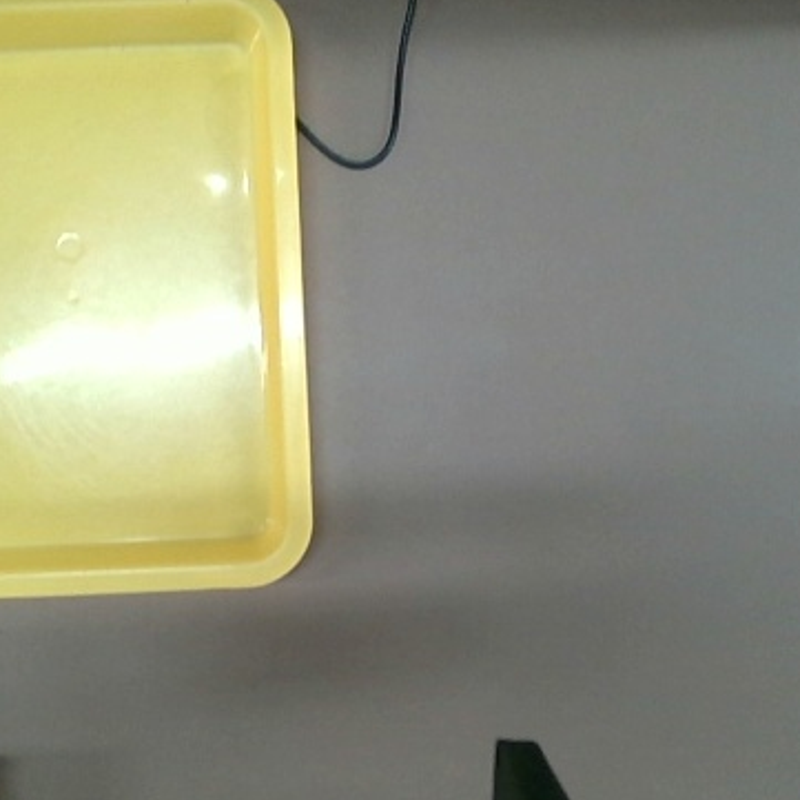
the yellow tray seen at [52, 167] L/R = left
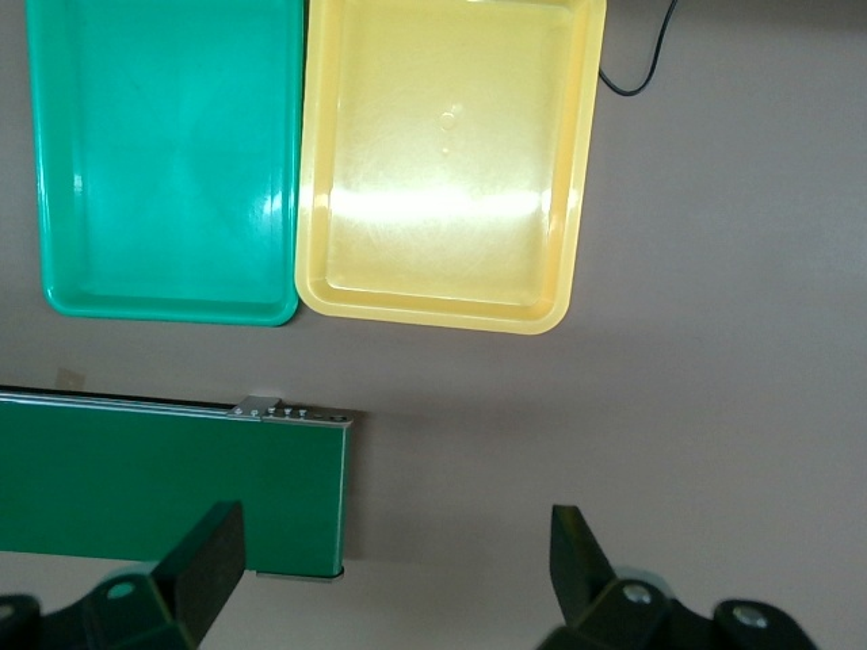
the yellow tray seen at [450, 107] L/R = right
